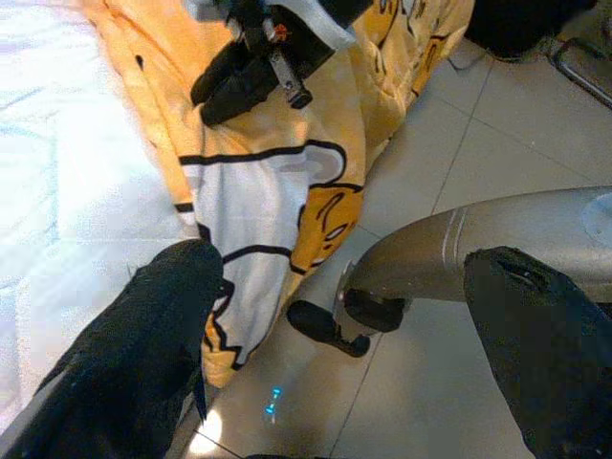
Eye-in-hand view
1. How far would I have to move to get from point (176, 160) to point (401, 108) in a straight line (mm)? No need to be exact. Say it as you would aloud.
two hundred seventy-seven millimetres
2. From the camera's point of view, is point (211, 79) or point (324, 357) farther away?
point (324, 357)
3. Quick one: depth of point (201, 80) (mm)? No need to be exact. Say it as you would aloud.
two hundred forty-five millimetres
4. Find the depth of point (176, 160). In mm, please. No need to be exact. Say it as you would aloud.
two hundred forty-four millimetres
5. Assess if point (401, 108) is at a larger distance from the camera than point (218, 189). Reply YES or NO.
YES
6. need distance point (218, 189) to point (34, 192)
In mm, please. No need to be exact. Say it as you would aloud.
one hundred one millimetres
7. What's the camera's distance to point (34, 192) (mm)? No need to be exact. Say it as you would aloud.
two hundred thirteen millimetres
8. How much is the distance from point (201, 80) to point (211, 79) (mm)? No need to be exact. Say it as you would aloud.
eleven millimetres
